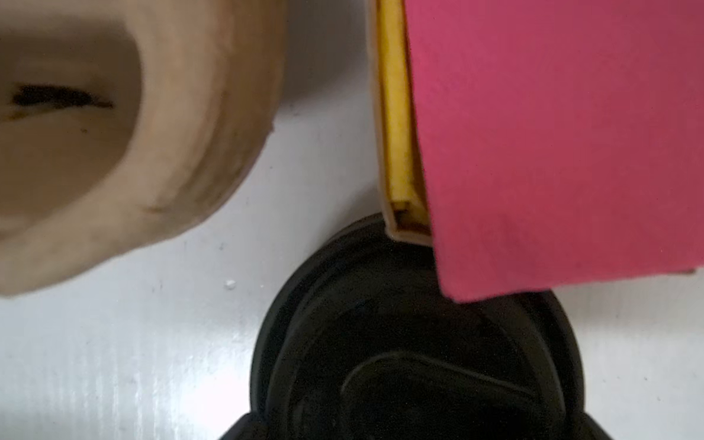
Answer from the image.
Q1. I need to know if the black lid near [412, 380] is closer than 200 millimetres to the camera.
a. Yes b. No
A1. a.

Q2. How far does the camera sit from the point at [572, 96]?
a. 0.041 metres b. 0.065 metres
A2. b.

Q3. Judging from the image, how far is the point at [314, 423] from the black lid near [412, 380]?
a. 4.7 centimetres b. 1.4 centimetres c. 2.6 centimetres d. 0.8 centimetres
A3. c.

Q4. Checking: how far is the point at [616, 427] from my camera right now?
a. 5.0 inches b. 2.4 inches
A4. a.

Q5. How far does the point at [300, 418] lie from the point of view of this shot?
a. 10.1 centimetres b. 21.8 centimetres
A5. a.

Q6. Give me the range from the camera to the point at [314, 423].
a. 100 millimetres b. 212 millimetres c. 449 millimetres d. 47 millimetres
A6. a.

